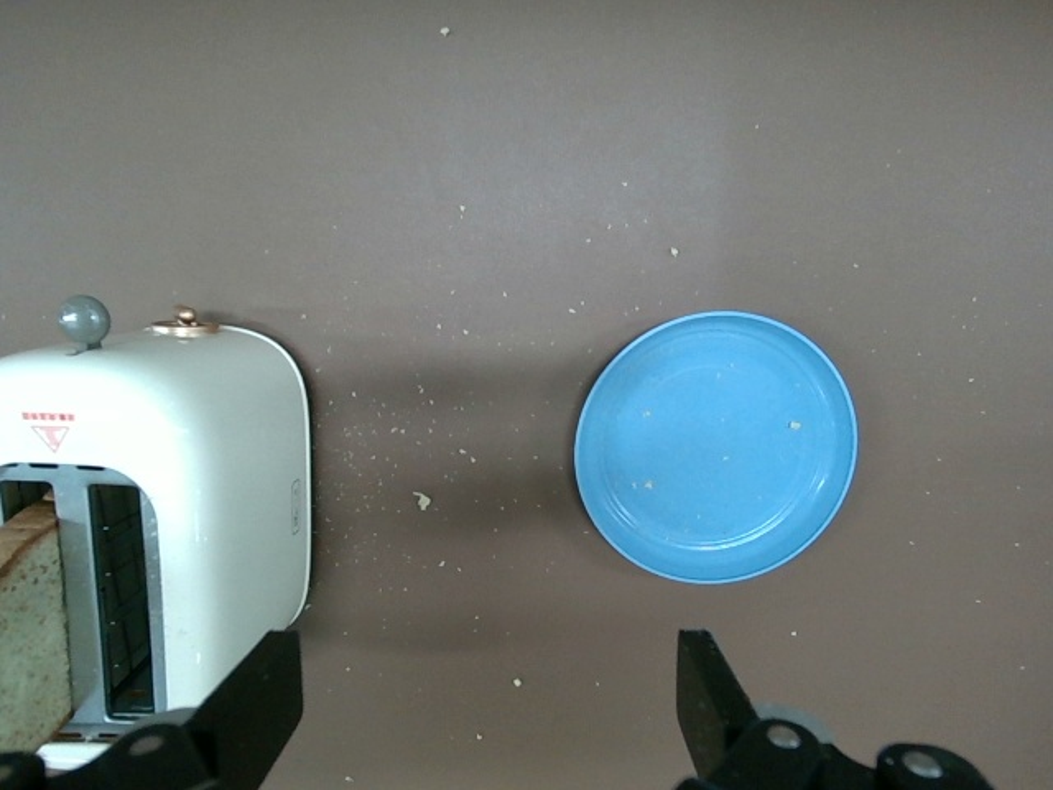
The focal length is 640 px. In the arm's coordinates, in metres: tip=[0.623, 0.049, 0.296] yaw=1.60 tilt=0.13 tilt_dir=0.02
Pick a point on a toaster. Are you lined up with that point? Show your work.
Toaster: pixel (162, 435)
Going straight down, the gripper lands at: (517, 396)
Error right in the picture ≈ -0.164 m
Error up in the picture ≈ 0.020 m, ignoring height (the point only appears below the landing spot because of the viewpoint)
Picture right, in the arm's axes = (cos(yaw), sin(yaw)) = (cos(1.60), sin(1.60)) = (-0.029, 1.000)
Picture up, in the arm's axes = (-sin(yaw), cos(yaw)) = (-1.000, -0.029)
Move = error right × picture right + error up × picture up = -0.164 × (-0.029, 1.000) + 0.020 × (-1.000, -0.029) = (-0.015, -0.165) m
Goal = tip + move = (0.623, 0.049) + (-0.015, -0.165) = (0.608, -0.116) m
Length of the move = √((-0.015)² + (-0.165)²) = 0.166 m
Lined up (within 0.02 m)? 0.166 ≥ 0.02, so no
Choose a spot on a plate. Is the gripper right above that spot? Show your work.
Plate: pixel (718, 440)
Going straight down, the gripper lands at: (517, 396)
Error right in the picture ≈ 0.145 m
Error up in the picture ≈ -0.034 m
Picture right, in the arm's axes = (cos(yaw), sin(yaw)) = (cos(1.60), sin(1.60)) = (-0.029, 1.000)
Picture up, in the arm's axes = (-sin(yaw), cos(yaw)) = (-1.000, -0.029)
Move = error right × picture right + error up × picture up = 0.145 × (-0.029, 1.000) + (-0.034) × (-1.000, -0.029) = (0.030, 0.146) m
Goal = tip + move = (0.623, 0.049) + (0.030, 0.146) = (0.653, 0.195) m
Length of the move = √(0.030² + 0.146²) = 0.149 m
Lined up (within 0.02 m)? 0.149 ≥ 0.02, so no
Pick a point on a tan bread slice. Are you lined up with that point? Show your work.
Tan bread slice: pixel (35, 649)
Going straight down, the gripper lands at: (517, 396)
Error right in the picture ≈ -0.226 m
Error up in the picture ≈ -0.076 m
Picture right, in the arm's axes = (cos(yaw), sin(yaw)) = (cos(1.60), sin(1.60)) = (-0.029, 1.000)
Picture up, in the arm's axes = (-sin(yaw), cos(yaw)) = (-1.000, -0.029)
Move = error right × picture right + error up × picture up = -0.226 × (-0.029, 1.000) + (-0.076) × (-1.000, -0.029) = (0.083, -0.224) m
Goal = tip + move = (0.623, 0.049) + (0.083, -0.224) = (0.706, -0.175) m
Length of the move = √(0.083² + (-0.224)²) = 0.239 m
Lined up (within 0.02 m)? 0.239 ≥ 0.02, so no
